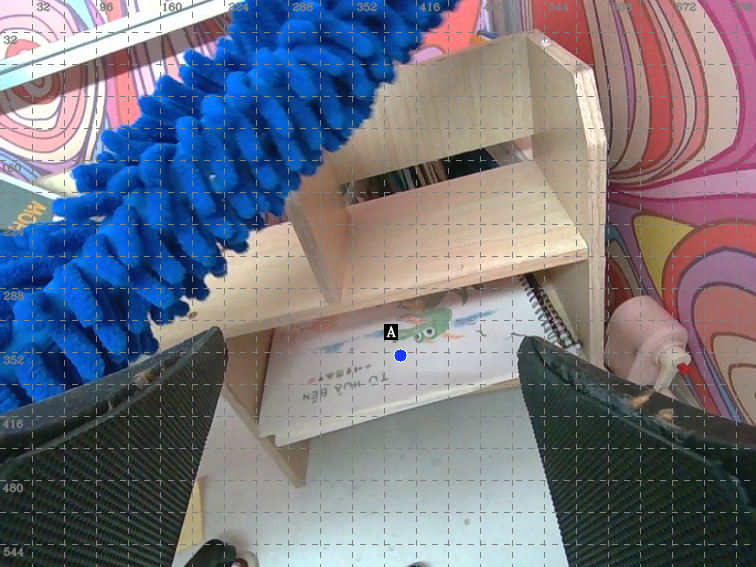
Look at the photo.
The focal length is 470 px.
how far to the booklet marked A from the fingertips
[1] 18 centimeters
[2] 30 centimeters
2

